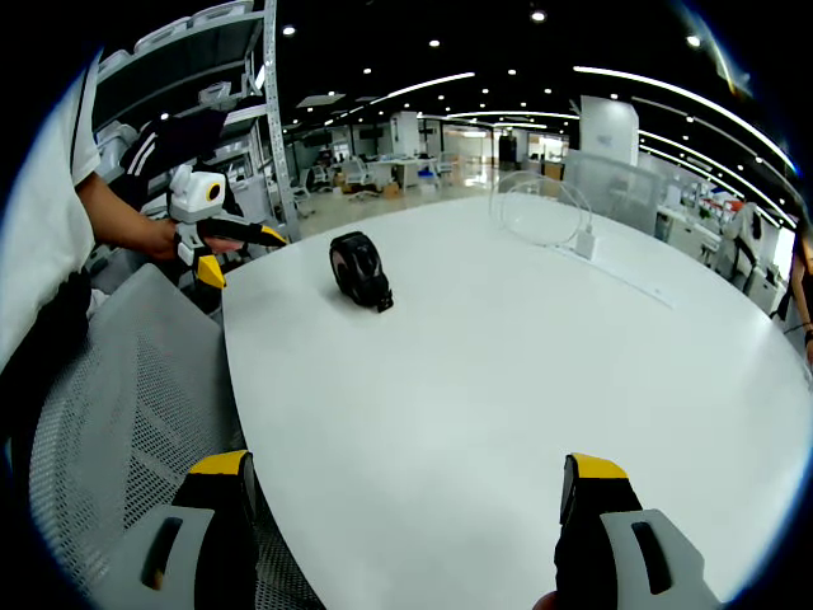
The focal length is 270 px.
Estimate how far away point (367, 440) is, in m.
0.190
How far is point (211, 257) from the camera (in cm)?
23.9
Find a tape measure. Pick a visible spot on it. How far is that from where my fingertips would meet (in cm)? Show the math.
Where the fingertips would meet: pixel (419, 446), depth ≈ 12.5 cm
Tape measure: pixel (362, 270), depth ≈ 31.6 cm
Ahead = object depth - fingertip depth = 31.6 - 12.5 = 19.1 cm
Right of the fingertips ≈ -6.2 cm
Down from the fingertips ≈ -12.6 cm
Straight-line distance = √(ahead² + right² + down²) = √(19.1² + (-6.2)² + (-12.6)²) = 23.7 cm
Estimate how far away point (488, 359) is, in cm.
25.0
